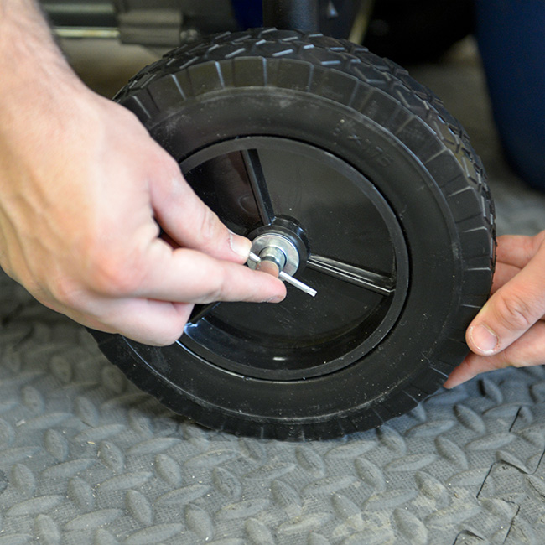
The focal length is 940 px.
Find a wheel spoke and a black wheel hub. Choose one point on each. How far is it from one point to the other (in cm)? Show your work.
Wheel spoke: at (352, 274), depth ≈ 47.1 cm
Black wheel hub: at (325, 251), depth ≈ 47.5 cm
Offset in the image plane ≈ 1.8 cm
Depth offset = 47.5 - 47.1 = 0.4 cm
Straight-line distance = √(offset in the image plane² + depth offset²) = √(1.8² + 0.4²) = 1.8 cm
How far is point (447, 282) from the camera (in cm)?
44.2
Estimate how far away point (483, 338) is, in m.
0.45
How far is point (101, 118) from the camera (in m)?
0.40
